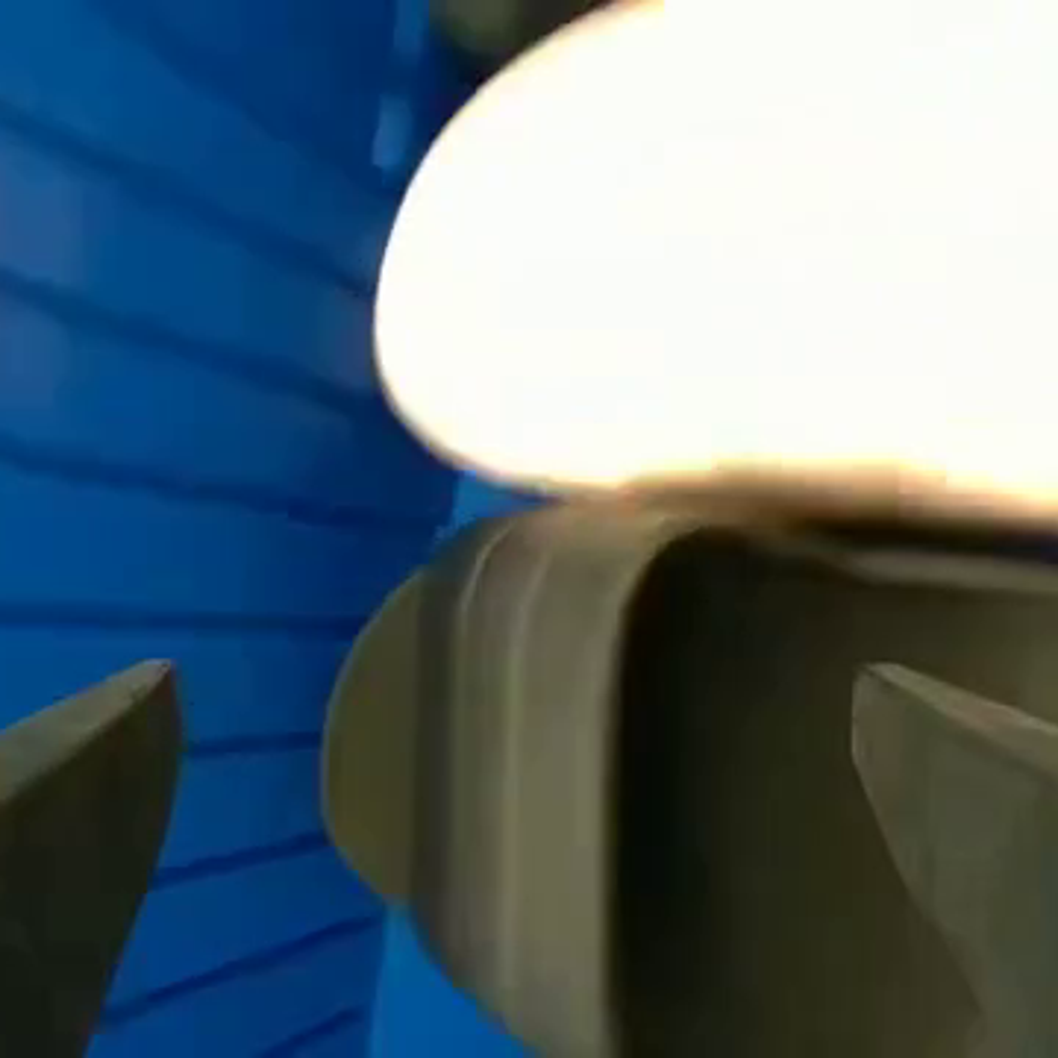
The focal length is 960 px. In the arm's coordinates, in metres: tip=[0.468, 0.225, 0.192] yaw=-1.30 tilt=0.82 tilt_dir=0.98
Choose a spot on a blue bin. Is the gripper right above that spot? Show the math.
Blue bin: at (72, 471)
Going straight down, the gripper lands at: (610, 713)
Error right in the image ≈ -0.115 m
Error up in the image ≈ 0.053 m
Image right, in the arm's axes = (cos(yaw), sin(yaw)) = (cos(-1.30), sin(-1.30)) = (0.267, -0.964)
Image up, in the arm's axes = (-sin(yaw), cos(yaw)) = (0.964, 0.267)
Move = error right × image right + error up × image up = -0.115 × (0.267, -0.964) + 0.053 × (0.964, 0.267) = (0.020, 0.125) m
Target = tip + move = (0.468, 0.225) + (0.020, 0.125) = (0.488, 0.350) m
Distance to move = √(0.020² + 0.125²) = 0.127 m
Lined up (within 0.02 m)? 0.127 ≥ 0.02, so no
